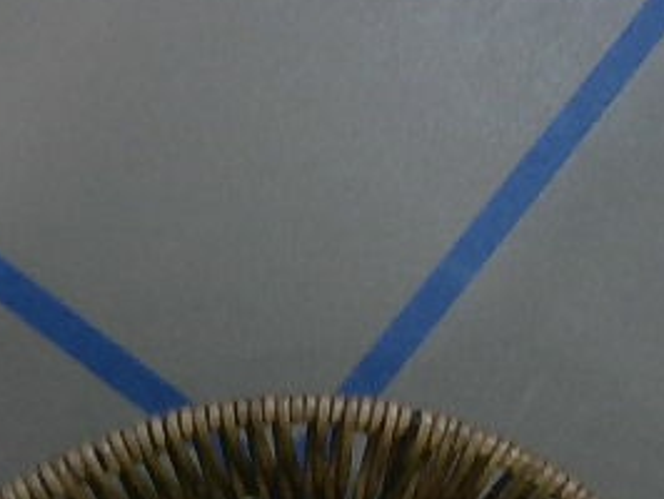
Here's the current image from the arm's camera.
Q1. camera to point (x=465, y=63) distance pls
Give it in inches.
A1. Approximately 12.1 inches.

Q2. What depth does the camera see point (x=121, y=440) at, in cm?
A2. Approximately 23.7 centimeters.

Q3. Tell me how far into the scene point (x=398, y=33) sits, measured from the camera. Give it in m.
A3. Approximately 0.306 meters.

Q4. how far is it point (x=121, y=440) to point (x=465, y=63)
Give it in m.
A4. Approximately 0.137 meters.

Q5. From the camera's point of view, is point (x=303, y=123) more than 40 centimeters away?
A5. Nope.

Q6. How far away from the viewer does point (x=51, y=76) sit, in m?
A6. Approximately 0.299 meters.

